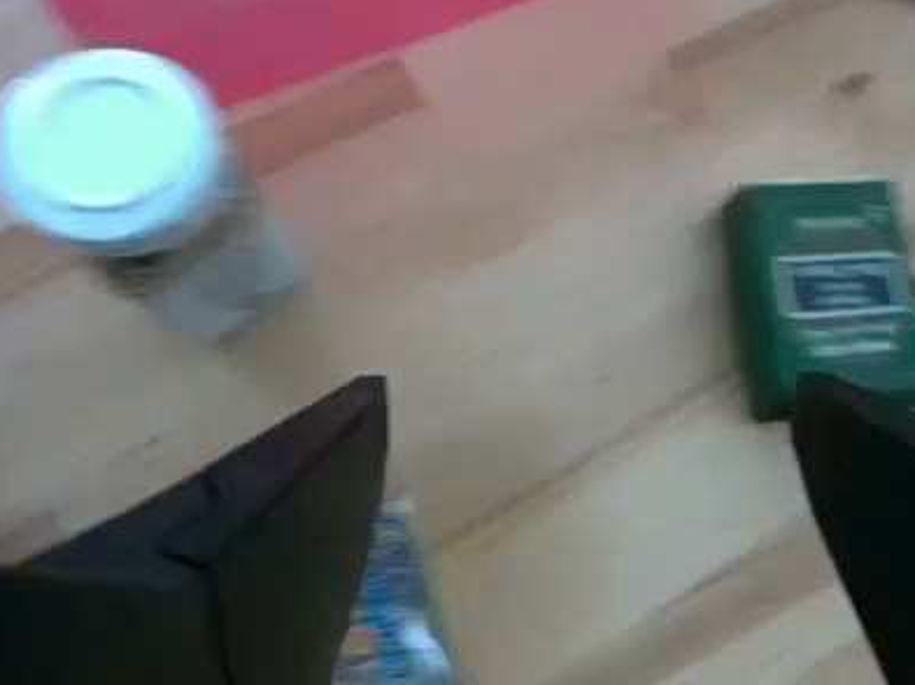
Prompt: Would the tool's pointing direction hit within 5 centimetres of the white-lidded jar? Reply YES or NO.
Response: NO

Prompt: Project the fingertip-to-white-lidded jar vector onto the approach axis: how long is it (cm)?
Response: Around 5.6 centimetres to go.

